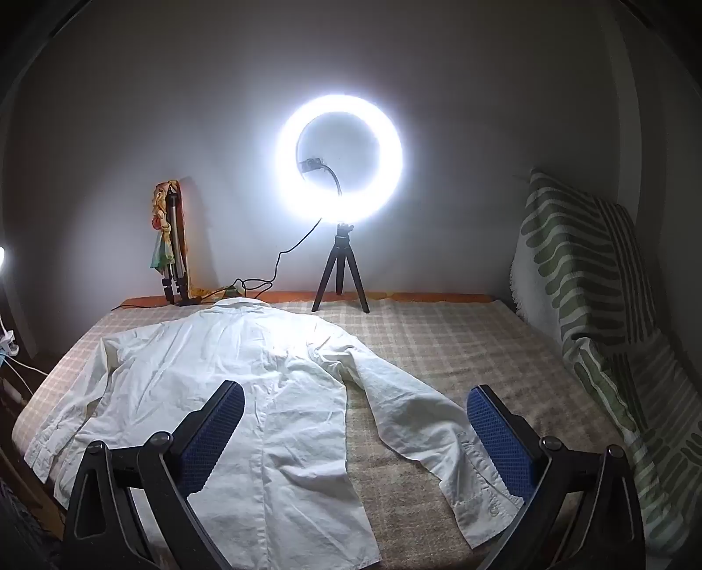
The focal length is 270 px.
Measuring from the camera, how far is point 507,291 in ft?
2.46

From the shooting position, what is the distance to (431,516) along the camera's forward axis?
0.726 feet

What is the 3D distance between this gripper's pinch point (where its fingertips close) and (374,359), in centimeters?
28.5

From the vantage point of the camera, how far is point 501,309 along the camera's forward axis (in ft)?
2.12

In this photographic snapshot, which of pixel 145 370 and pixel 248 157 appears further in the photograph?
pixel 248 157

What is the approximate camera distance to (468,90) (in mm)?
478

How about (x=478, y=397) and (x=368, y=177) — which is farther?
(x=368, y=177)

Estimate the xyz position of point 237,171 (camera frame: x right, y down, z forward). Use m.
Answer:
(-0.277, -0.316, 0.552)

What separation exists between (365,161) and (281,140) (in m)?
0.18

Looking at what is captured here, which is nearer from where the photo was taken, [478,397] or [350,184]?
[478,397]

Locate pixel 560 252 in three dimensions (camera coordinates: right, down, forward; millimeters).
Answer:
(507, -126, 514)

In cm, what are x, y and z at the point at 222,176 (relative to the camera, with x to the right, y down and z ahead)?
(-31.7, -30.8, 55.2)

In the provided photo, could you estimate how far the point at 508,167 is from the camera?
580 mm

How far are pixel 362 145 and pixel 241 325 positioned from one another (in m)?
0.44

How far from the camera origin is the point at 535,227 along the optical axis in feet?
1.91

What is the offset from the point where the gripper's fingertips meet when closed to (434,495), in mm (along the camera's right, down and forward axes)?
(92, 184, 116)

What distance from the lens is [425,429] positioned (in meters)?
0.32

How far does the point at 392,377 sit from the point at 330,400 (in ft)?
0.31

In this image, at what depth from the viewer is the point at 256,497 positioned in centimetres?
23.1

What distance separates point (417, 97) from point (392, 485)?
74.0 cm

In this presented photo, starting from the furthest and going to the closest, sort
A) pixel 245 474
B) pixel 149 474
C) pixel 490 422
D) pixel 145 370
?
pixel 145 370, pixel 245 474, pixel 490 422, pixel 149 474

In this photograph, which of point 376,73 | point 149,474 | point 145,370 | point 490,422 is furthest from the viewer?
point 376,73

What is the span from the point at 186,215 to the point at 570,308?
0.97 meters

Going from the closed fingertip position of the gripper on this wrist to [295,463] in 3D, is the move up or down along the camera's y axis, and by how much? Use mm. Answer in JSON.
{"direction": "down", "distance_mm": 153}

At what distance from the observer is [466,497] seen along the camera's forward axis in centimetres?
23.5

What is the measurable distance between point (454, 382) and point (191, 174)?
2.445ft

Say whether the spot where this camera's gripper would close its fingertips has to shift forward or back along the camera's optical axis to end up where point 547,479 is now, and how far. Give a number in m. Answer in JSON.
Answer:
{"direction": "back", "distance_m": 0.082}
